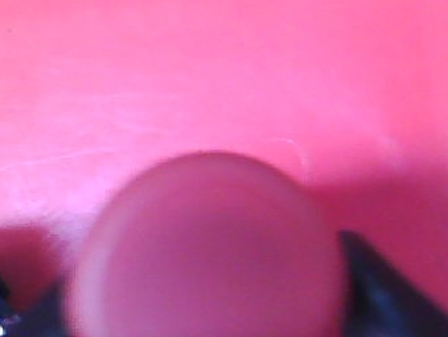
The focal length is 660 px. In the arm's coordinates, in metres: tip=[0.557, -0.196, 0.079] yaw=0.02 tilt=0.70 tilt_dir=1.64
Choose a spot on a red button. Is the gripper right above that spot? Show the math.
Red button: at (210, 305)
Spot straight below the gripper: (234, 289)
Gap right in the picture ≈ -0.001 m
Gap up in the picture ≈ -0.004 m
Picture right, in the arm's axes = (cos(yaw), sin(yaw)) = (cos(0.02), sin(0.02)) = (1.000, 0.020)
Picture up, in the arm's axes = (-sin(yaw), cos(yaw)) = (-0.020, 1.000)
Move = gap right · picture right + gap up · picture up = -0.001 · (1.000, 0.020) + (-0.004) · (-0.020, 1.000) = (-0.001, -0.004) m
Target = tip + move = (0.557, -0.196) + (-0.001, -0.004) = (0.556, -0.200) m
Distance to move = √((-0.001)² + (-0.004)²) = 0.004 m
Lined up (within 0.02 m)? 0.004 < 0.02, so yes
